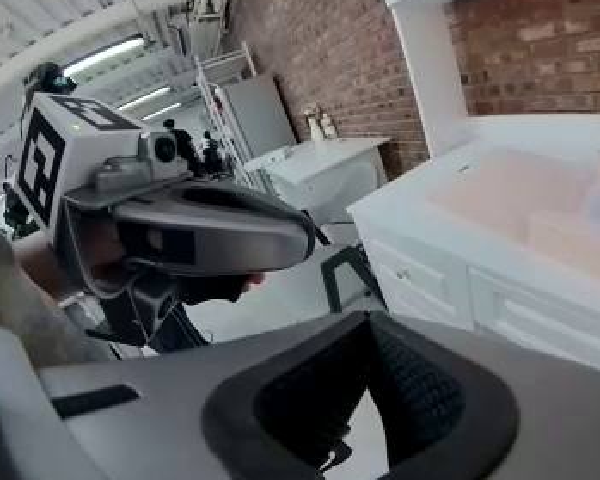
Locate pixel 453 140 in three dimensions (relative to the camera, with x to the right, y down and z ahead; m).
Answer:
(0.527, -0.342, 0.755)

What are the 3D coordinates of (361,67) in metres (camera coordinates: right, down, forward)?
(0.309, -0.962, 1.232)

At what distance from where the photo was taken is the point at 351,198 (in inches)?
40.37

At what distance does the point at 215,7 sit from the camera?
7.820 feet

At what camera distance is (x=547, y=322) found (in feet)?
0.877

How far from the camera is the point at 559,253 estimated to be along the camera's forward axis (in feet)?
0.832

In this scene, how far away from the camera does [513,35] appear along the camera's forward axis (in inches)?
18.46

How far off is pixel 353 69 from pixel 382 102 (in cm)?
29.3

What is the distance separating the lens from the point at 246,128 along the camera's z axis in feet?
8.071

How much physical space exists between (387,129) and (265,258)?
1437 millimetres

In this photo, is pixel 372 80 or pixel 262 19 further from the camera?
pixel 262 19

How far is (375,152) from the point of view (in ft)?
4.374

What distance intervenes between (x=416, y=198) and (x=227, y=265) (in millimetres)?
550

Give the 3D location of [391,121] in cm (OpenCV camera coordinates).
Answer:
(48.3, -65.1, 126.6)

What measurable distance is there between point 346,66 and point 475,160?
45.56 inches

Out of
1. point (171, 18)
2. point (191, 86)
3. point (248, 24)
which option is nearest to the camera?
point (248, 24)

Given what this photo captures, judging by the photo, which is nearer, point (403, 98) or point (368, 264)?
point (368, 264)

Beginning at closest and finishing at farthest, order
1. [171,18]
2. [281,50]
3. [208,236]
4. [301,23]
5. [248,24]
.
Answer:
[208,236] < [301,23] < [281,50] < [248,24] < [171,18]

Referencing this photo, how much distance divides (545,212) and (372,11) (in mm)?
1259

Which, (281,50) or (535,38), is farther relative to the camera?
(281,50)

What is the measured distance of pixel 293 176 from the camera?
1.359 m

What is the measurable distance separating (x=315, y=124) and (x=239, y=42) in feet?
7.224

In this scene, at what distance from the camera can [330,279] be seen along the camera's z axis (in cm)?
78.7
